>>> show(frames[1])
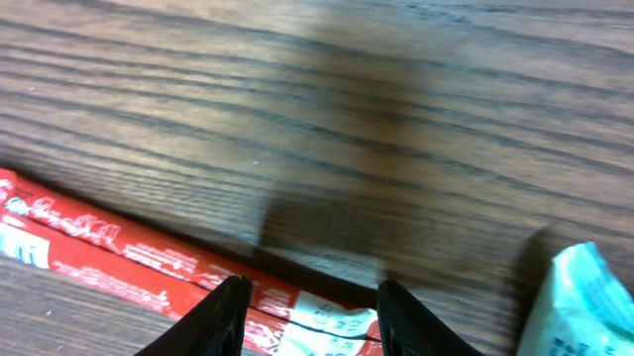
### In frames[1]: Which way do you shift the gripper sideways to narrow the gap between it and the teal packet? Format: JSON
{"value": "right"}

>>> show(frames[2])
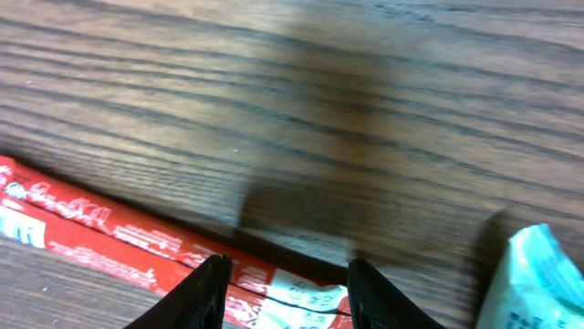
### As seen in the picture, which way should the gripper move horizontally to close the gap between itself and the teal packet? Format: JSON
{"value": "right"}

